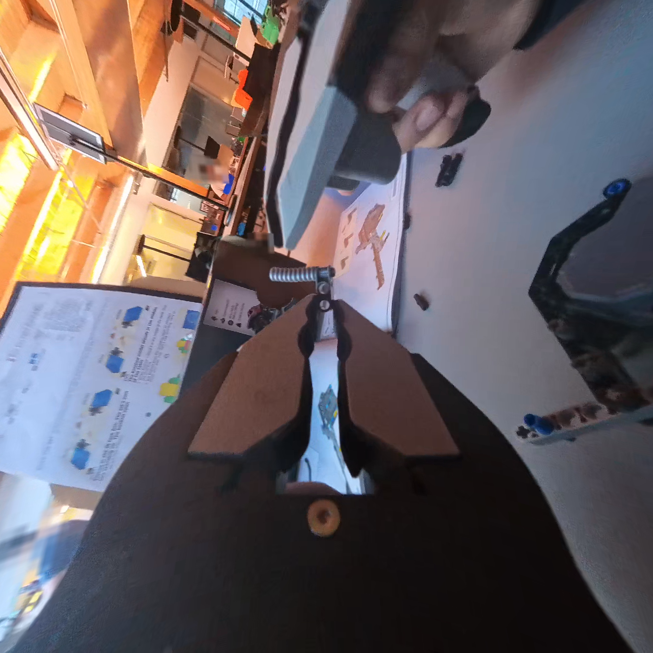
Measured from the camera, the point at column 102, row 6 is 3.37 metres away.
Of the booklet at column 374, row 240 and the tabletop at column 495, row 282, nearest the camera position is the tabletop.
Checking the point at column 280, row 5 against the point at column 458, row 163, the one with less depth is the point at column 458, row 163.
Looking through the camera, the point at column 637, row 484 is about 0.10 metres away.
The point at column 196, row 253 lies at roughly 2.38 metres from the camera.
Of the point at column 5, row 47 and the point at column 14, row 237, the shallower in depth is the point at column 5, row 47.
